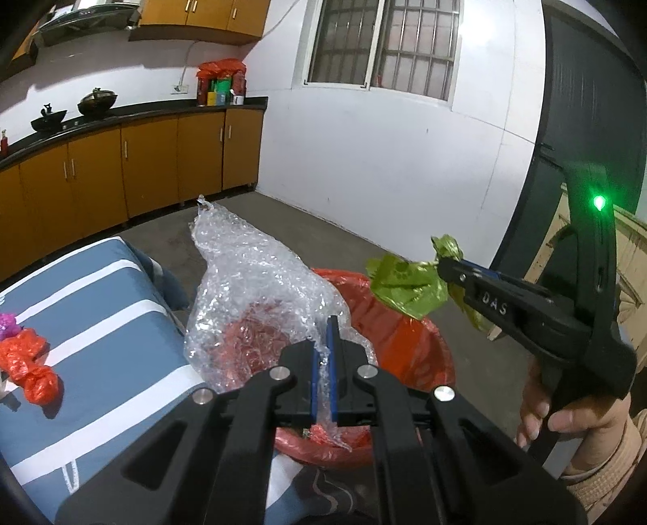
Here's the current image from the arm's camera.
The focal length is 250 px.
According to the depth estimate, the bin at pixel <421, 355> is 0.314 metres from the camera.
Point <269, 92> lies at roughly 1.648 metres from the camera.
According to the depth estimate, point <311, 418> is 0.062 metres from the camera.
